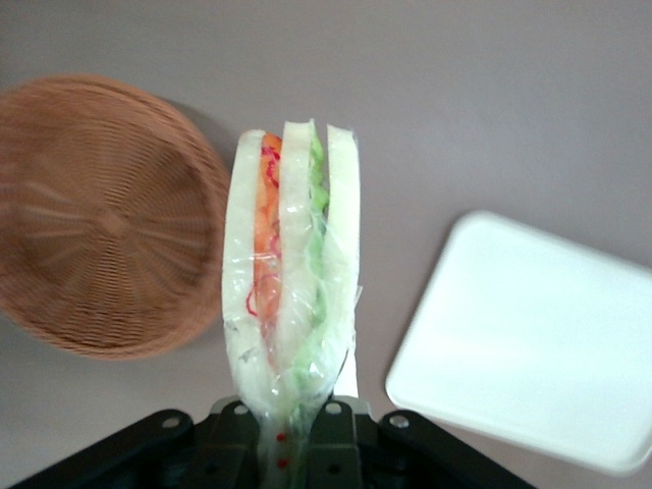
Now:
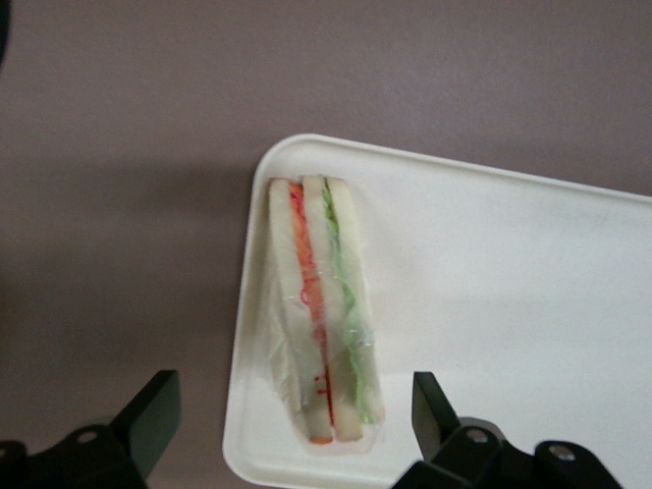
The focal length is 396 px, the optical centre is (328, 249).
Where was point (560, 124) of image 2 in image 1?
[616, 225]
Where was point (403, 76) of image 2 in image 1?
[541, 188]
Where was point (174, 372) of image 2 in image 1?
on the gripper
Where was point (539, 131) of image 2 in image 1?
[604, 227]
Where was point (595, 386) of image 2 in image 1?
[606, 374]
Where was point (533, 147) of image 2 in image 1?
[599, 234]
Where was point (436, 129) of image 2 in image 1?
[551, 217]
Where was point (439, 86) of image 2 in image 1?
[558, 196]
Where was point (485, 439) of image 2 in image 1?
on the gripper
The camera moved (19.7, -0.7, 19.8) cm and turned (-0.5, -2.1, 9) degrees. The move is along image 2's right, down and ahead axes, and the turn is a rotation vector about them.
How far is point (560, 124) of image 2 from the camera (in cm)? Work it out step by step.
Same point in image 1: (616, 225)
Lens distortion: small
Without the rotation = (616, 225) rotated by (0.5, 2.1, -9) degrees = (631, 174)
Shift in x = 631 − 560 = 71 px
Pixels from centre = 631 − 328 = 303 px
Depth = (focal length × move right − pixels from centre × move ahead) ÷ shift = (396 × 19.7 − 303 × 19.8) ÷ 71 = (7801.2 − 5999.4) ÷ 71 = 1801.8 ÷ 71 = 25.4 cm
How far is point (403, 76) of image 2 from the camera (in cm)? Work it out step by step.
Same point in image 1: (541, 188)
Lens distortion: small
Without the rotation = (541, 188) rotated by (0.5, 2.1, -9) degrees = (548, 149)
Shift in x = 548 − 403 = 145 px
Pixels from centre = 548 − 328 = 220 px
Depth = (focal length × move right − pixels from centre × move ahead) ÷ shift = (396 × 19.7 − 220 × 19.8) ÷ 145 = (7801.2 − 4356) ÷ 145 = 3445.2 ÷ 145 = 23.8 cm
